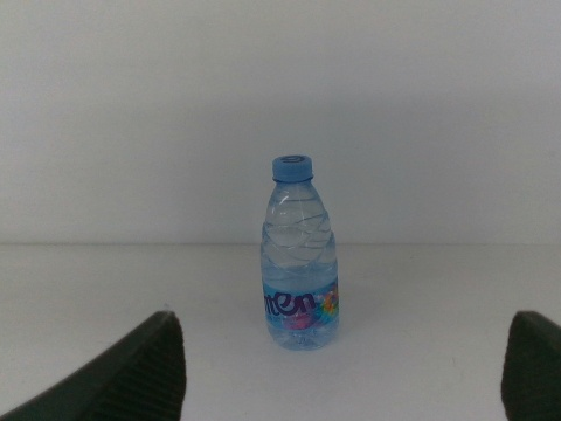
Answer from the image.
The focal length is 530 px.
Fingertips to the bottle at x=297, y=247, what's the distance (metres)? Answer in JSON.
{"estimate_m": 0.306}
